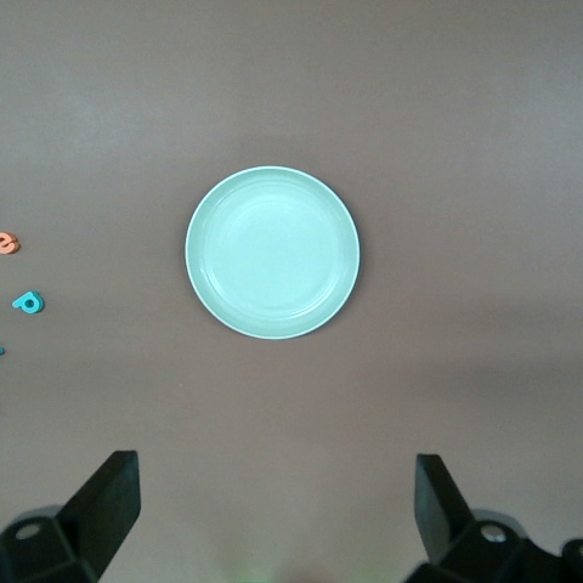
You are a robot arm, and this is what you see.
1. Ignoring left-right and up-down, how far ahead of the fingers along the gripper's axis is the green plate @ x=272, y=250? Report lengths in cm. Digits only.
40.2
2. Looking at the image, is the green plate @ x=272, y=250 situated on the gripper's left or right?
left
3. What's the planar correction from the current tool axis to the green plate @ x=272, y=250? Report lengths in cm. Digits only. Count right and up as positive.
-3.3, 6.4
